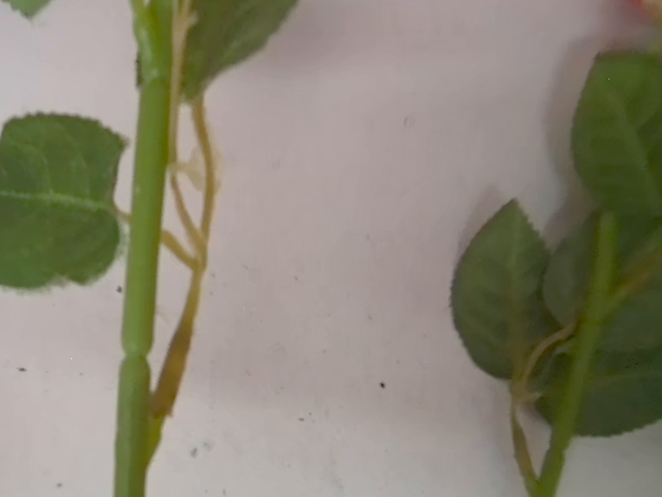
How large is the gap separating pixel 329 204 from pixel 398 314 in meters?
0.045

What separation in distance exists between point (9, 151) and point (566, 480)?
18.8 cm

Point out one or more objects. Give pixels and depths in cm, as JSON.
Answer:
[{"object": "rose stem", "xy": [142, 326], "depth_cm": 9.4}]

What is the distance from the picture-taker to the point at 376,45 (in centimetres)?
25.5

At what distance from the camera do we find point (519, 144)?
24.3 cm

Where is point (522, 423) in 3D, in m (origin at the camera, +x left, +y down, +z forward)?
(-0.056, 0.053, 0.213)

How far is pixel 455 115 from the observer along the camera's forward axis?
0.246m

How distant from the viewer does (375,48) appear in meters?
0.254

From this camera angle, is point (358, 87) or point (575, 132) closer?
point (575, 132)

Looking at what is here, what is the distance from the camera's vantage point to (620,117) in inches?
8.77

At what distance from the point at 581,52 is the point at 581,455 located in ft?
0.428

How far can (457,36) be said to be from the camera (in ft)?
0.839

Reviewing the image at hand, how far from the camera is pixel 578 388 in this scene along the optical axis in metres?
0.205

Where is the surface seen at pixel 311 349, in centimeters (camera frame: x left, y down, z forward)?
(0.8, 3.4, 21.7)

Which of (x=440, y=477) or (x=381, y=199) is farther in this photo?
(x=381, y=199)

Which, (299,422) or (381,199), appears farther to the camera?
(381,199)

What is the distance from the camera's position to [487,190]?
0.779 feet

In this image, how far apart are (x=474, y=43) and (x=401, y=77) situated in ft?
0.088
